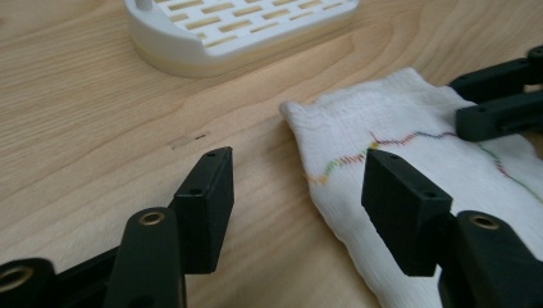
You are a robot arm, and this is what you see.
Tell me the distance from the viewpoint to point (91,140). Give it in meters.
I'd estimate 0.120 meters.
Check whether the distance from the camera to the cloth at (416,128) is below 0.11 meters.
No.
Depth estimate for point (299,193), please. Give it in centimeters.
Its depth is about 12.7 centimeters.
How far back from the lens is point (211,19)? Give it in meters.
About 0.161 meters.
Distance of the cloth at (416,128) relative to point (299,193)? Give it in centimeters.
approx 7.9 centimeters
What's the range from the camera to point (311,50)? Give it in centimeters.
Somewhere near 18.5 centimeters.
